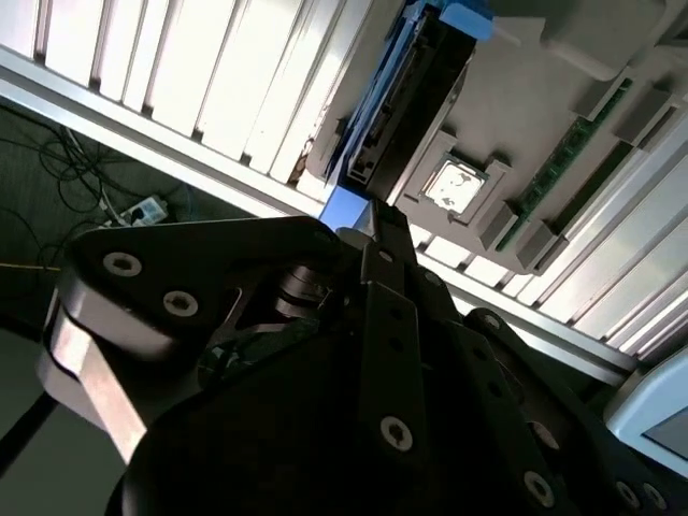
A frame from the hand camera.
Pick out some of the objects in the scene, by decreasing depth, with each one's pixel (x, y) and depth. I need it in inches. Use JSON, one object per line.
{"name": "white power strip", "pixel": [151, 211], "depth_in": 50.5}
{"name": "white monitor", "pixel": [648, 414], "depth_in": 15.3}
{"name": "green RAM module", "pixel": [621, 151], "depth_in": 11.5}
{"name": "green RAM module", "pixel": [578, 134], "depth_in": 11.1}

